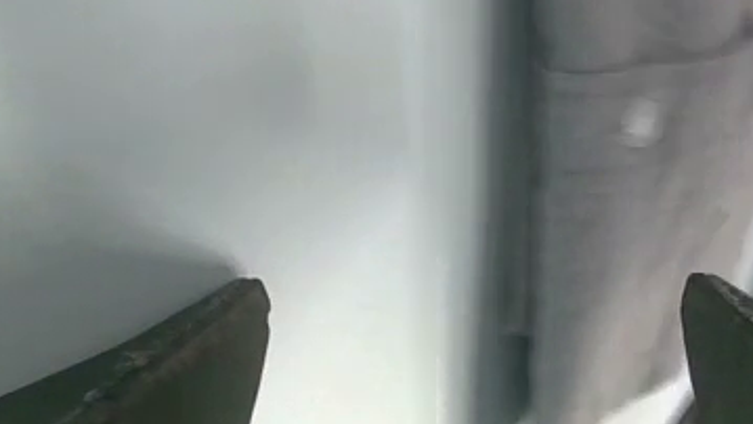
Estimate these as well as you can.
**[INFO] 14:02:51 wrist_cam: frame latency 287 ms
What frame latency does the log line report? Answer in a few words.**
287 ms

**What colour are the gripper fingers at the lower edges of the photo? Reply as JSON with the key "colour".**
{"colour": "black"}

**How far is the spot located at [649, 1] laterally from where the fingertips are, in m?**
0.044 right

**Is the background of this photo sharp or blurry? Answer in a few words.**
Blurry

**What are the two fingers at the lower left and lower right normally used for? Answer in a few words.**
Gripping and holding objects

